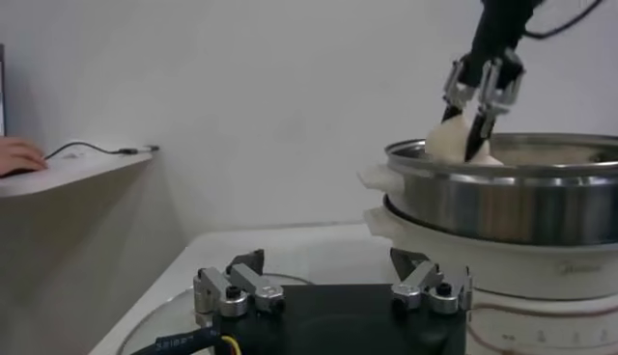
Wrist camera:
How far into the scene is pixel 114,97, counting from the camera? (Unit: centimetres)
72.3 centimetres

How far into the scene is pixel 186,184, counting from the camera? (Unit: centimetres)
76.4 centimetres

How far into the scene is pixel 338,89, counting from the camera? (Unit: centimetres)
71.5 centimetres

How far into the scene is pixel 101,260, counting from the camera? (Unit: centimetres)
80.9 centimetres

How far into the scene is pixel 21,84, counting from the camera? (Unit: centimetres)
72.2 centimetres

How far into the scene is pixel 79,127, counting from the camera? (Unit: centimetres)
73.9 centimetres

